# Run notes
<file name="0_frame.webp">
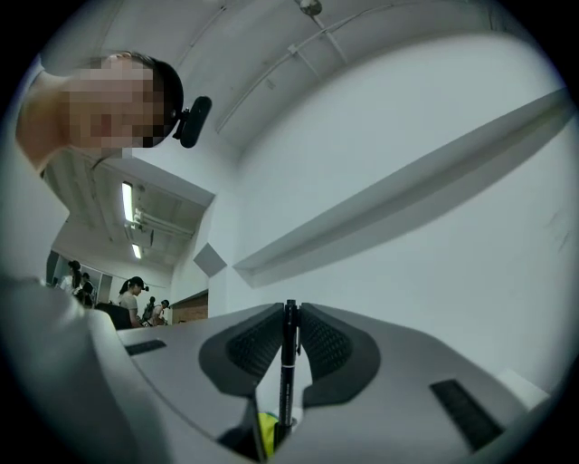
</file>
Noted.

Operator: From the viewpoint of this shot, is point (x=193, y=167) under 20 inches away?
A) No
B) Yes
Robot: A)
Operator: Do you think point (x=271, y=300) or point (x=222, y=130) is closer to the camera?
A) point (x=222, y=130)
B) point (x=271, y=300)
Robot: B)
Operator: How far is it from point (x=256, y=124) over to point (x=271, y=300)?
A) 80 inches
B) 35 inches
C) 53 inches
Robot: A)
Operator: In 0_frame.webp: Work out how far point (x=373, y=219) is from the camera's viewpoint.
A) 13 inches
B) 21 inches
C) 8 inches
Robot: B)
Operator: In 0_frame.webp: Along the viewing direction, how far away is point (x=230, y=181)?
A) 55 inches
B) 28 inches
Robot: A)
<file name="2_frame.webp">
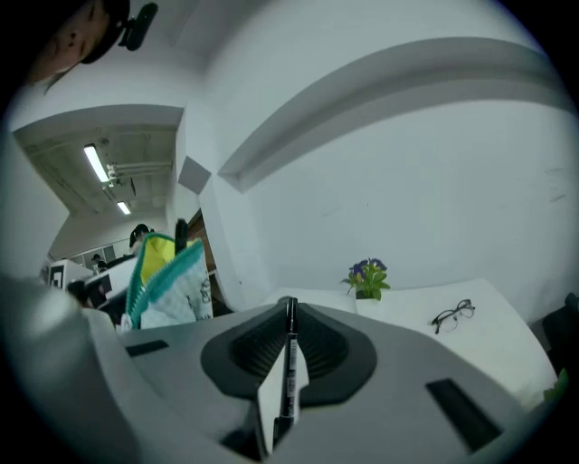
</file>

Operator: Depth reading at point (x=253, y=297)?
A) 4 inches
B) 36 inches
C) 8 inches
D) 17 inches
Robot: B)
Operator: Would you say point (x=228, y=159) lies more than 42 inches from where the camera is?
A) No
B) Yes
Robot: A)
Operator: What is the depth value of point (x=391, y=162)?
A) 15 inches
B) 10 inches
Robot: A)
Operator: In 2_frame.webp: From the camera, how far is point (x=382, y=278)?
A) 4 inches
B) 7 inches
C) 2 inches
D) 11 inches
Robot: D)
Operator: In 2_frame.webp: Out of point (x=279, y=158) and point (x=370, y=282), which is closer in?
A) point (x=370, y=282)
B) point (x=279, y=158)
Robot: A)
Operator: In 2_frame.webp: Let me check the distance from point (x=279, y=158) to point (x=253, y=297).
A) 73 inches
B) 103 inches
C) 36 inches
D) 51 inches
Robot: C)
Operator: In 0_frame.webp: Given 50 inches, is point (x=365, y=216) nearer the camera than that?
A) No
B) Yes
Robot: B)
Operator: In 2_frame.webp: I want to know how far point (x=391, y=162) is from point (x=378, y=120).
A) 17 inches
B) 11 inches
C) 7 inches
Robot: C)
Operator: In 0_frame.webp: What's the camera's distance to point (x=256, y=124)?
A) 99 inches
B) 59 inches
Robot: B)
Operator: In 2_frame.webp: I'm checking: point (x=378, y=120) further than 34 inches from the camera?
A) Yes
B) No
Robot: B)
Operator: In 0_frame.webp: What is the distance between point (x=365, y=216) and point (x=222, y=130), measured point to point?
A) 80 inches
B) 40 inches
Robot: A)
